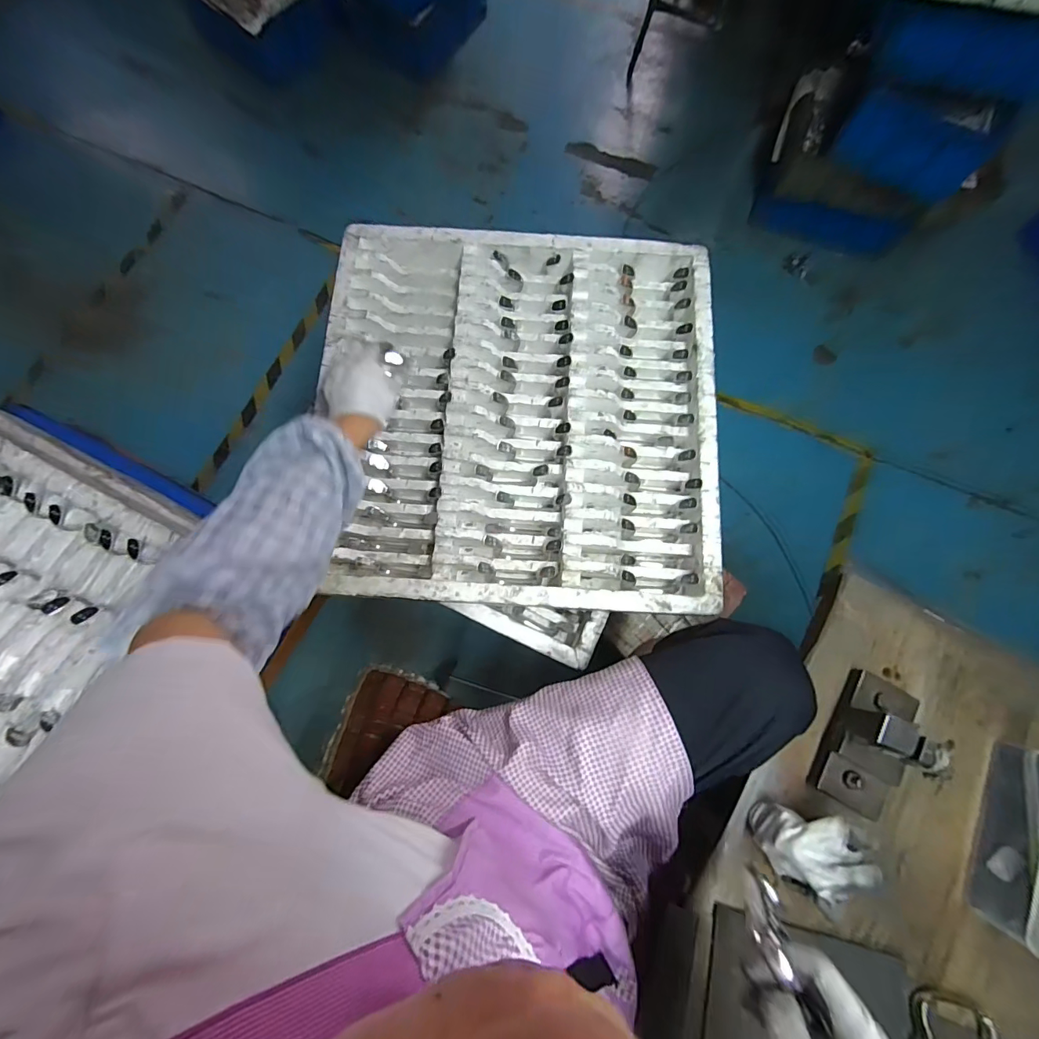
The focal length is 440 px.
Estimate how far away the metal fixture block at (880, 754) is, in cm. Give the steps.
Endpoints: (906, 691), (854, 813)
Actual span ≈ 12.9 cm
Span in pixels = sqrt((906 - 854)^2 + (813 - 691)^2) = 133 px
Depth = focal length * actual span / span in pixels = 440 * 12.9 / 133 = 42.7 cm
